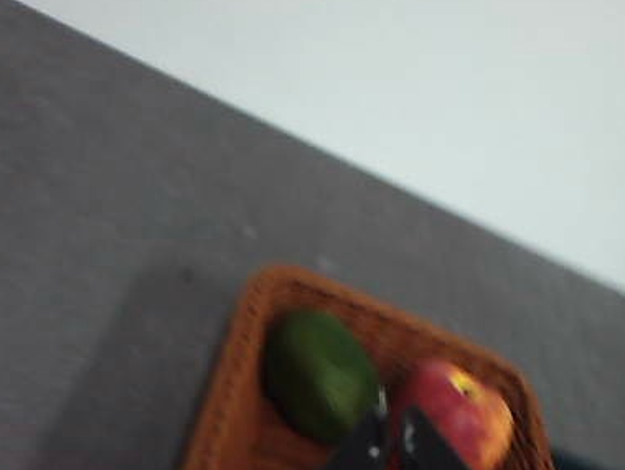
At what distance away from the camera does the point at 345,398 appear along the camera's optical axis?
1.318ft

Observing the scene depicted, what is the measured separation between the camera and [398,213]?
72.7cm

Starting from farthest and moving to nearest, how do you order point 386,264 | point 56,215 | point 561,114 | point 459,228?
point 459,228, point 561,114, point 386,264, point 56,215

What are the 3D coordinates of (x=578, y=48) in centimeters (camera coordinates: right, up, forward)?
(24.5, 17.3, 67.5)

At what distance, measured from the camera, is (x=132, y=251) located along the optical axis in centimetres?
51.2

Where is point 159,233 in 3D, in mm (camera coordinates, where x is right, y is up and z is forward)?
(-106, 1, 540)

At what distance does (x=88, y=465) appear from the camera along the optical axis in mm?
373

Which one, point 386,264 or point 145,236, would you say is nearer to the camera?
point 145,236

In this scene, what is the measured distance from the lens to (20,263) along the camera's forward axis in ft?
1.51

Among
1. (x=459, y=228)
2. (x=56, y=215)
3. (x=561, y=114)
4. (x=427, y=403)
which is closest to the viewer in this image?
(x=427, y=403)

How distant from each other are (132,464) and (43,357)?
0.255 ft

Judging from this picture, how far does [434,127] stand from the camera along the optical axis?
0.73m

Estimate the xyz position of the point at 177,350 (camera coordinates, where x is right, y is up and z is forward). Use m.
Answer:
(-0.080, -0.069, 0.457)

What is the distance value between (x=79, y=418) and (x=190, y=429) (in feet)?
0.18

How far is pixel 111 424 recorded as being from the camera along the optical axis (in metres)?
0.40

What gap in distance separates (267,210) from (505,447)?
0.986 feet

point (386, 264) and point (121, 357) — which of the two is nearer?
point (121, 357)

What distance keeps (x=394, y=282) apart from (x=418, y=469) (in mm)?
524

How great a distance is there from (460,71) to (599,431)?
0.35 m

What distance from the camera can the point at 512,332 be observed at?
64.2cm

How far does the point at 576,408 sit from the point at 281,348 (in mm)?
299

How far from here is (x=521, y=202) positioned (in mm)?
767
